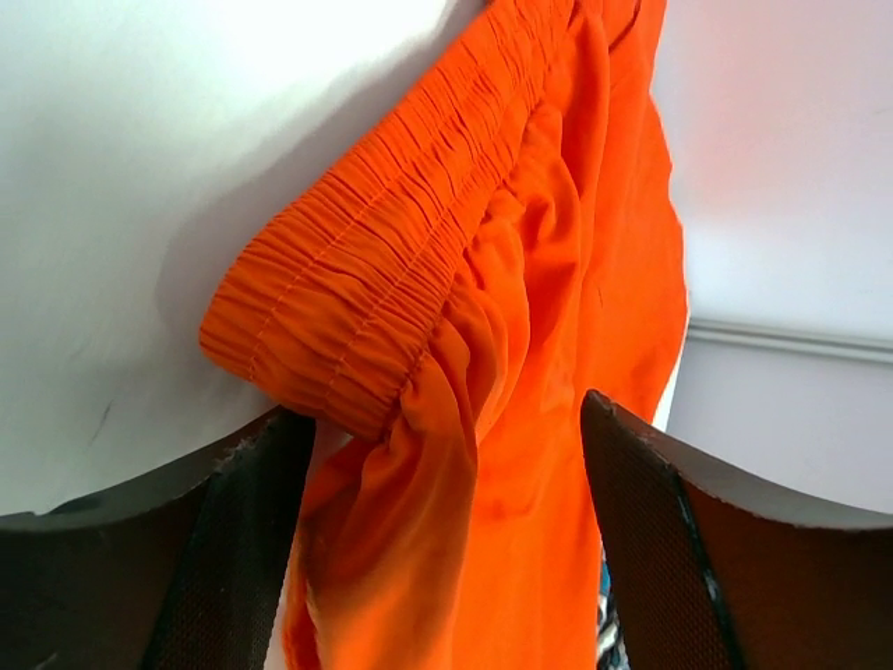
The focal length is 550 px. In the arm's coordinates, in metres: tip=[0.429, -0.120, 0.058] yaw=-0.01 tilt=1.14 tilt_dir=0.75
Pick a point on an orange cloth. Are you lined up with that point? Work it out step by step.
Orange cloth: at (479, 271)
Where the gripper would land, going straight down: (437, 401)
Offset right in the picture ≈ 0.027 m
Offset up in the picture ≈ 0.033 m
Picture right, in the arm's axes = (cos(yaw), sin(yaw)) = (cos(-0.01), sin(-0.01)) = (1.000, -0.010)
Picture up, in the arm's axes = (-sin(yaw), cos(yaw)) = (0.010, 1.000)
Move = offset right * picture right + offset up * picture up = 0.027 * (1.000, -0.010) + 0.033 * (0.010, 1.000) = (0.027, 0.033) m
Target = tip + move = (0.429, -0.120) + (0.027, 0.033) = (0.456, -0.087) m
Distance to move = sqrt(0.027^2 + 0.033^2) = 0.043 m
Lined up (within 0.02 m)? 0.043 >= 0.02, so no
